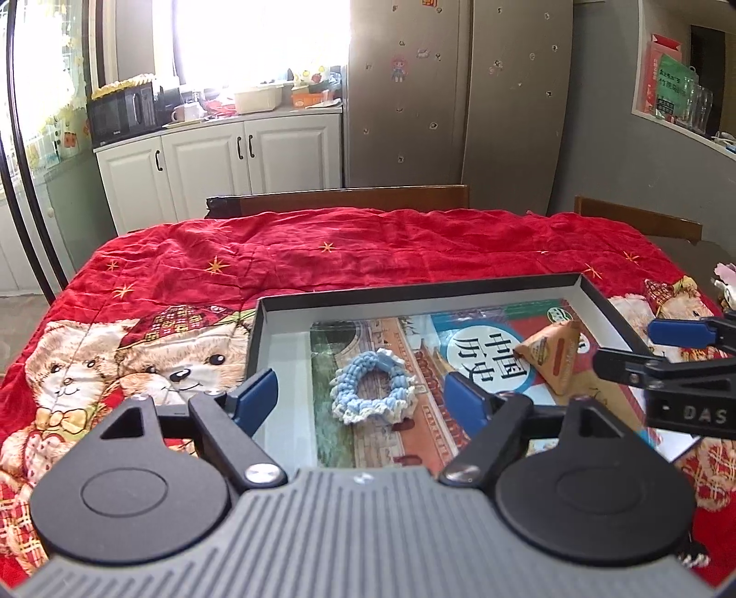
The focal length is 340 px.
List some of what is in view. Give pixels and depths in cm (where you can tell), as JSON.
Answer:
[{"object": "blue knitted ring", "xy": [371, 391]}, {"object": "shallow box", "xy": [602, 303], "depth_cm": 27.9}, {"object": "red quilt", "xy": [322, 257], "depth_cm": 38.3}, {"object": "tan triangular packet", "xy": [557, 358], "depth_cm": 22.9}, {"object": "printed book cover", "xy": [486, 363], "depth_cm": 26.0}]

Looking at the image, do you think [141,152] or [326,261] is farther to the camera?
[141,152]

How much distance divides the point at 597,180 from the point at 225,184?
5.597ft

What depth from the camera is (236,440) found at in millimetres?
72

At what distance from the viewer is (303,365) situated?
26.0 cm

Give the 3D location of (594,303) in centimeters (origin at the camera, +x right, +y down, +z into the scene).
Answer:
(23.2, 1.1, 28.9)

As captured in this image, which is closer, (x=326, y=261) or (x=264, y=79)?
(x=326, y=261)

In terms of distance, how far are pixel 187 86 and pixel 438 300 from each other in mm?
1991

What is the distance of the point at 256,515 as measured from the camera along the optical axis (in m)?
0.05

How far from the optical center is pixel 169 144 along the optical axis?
138.0cm

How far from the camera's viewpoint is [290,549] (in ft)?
0.13

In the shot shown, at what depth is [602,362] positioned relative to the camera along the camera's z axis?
163mm

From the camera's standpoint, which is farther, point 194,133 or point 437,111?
point 194,133

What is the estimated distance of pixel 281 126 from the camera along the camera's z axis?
1.43 metres

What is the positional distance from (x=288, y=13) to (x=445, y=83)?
1171 millimetres

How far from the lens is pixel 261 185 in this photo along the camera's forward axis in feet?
5.20

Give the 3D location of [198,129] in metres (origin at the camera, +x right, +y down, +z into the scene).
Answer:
(-0.797, -0.781, 1.372)

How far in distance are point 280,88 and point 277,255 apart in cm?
150.2
